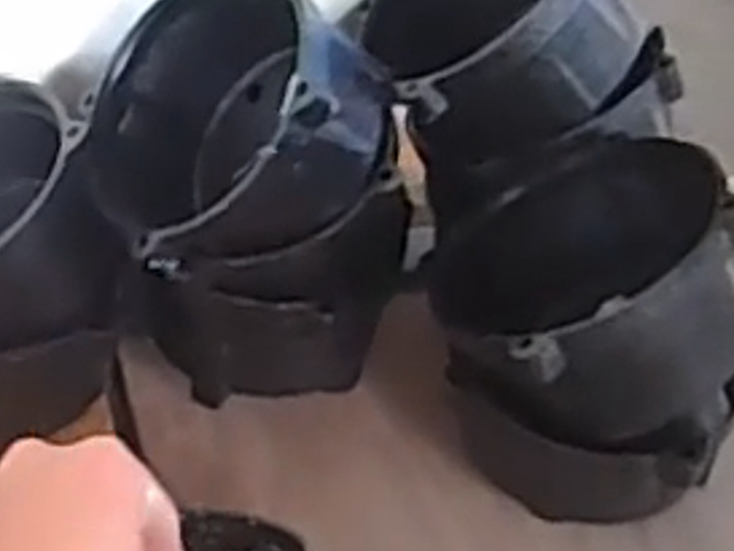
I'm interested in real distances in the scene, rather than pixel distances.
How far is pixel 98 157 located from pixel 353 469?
186 millimetres

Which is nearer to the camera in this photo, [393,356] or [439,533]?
[439,533]

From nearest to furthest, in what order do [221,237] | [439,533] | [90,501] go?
[90,501] < [221,237] < [439,533]

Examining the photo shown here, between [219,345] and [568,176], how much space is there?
6.77 inches

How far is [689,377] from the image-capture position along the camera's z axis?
0.606 metres

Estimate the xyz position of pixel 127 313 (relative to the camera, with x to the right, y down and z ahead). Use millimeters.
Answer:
(-113, 18, 711)

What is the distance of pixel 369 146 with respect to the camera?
0.640 metres

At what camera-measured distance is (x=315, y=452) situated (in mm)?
716

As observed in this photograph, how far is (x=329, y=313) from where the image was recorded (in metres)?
0.672

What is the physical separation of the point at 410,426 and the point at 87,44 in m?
0.241

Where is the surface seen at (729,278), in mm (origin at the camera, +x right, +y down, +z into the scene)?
(141, 1, 610)

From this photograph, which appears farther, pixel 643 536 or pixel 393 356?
pixel 393 356

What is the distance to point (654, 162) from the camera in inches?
26.00

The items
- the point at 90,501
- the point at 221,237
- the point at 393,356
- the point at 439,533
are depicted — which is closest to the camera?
the point at 90,501

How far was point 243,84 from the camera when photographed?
719 millimetres

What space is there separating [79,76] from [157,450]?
0.610ft

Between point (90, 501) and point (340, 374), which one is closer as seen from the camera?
point (90, 501)

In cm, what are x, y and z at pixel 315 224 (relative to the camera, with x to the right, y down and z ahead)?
(-2.1, -2.1, 63.6)

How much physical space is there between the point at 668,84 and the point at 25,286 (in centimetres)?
30.3

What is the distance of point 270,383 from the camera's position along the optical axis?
0.695 meters

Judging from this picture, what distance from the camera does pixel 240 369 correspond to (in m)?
0.692

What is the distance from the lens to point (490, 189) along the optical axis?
0.687m

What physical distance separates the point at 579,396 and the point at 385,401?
15.8cm
